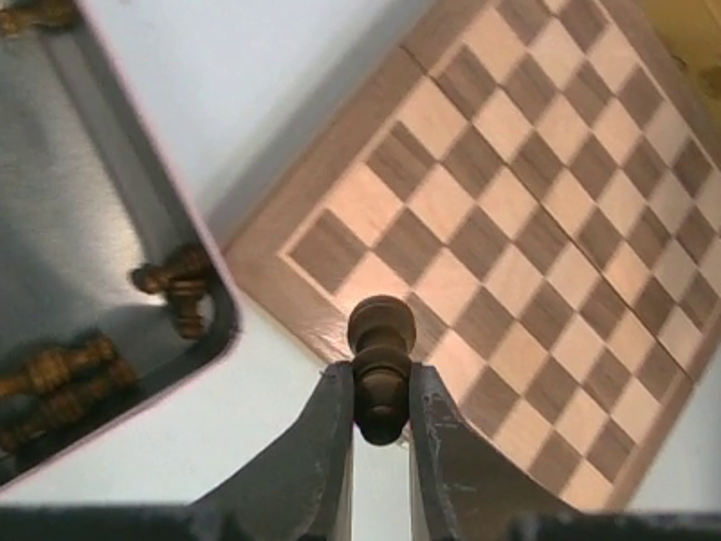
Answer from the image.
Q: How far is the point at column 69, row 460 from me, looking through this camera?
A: 30.7 cm.
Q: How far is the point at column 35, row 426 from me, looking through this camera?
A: 28.6 cm.
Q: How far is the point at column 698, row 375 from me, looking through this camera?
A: 44.0 cm.
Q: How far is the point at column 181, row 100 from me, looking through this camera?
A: 32.7 cm.
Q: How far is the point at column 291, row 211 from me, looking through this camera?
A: 32.4 cm.
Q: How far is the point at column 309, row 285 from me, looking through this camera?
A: 32.8 cm.
